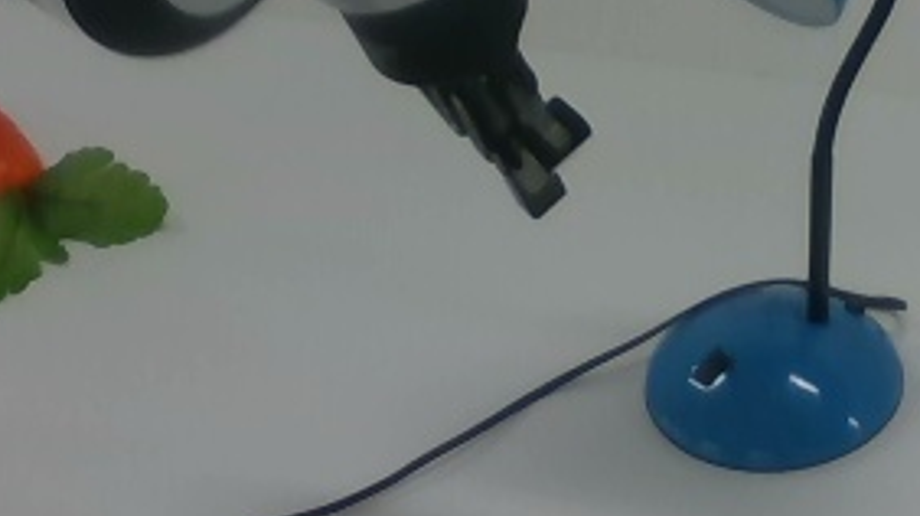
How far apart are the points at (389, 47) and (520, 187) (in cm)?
13.4
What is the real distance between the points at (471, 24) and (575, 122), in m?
0.07
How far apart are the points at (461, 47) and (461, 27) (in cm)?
0.9
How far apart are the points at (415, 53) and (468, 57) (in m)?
0.02
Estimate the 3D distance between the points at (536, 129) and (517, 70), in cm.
2.6
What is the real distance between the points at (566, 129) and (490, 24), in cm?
5.8
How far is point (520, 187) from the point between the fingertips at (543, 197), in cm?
2.6
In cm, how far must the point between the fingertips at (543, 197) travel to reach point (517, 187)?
2.8
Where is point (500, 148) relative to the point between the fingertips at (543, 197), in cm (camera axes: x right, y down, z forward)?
-1.9, -2.3, -5.8
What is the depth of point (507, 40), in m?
0.82
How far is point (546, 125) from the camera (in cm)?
83.1
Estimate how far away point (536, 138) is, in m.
0.84
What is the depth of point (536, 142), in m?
0.83
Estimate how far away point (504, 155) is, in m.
0.88
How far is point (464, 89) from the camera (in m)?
0.84
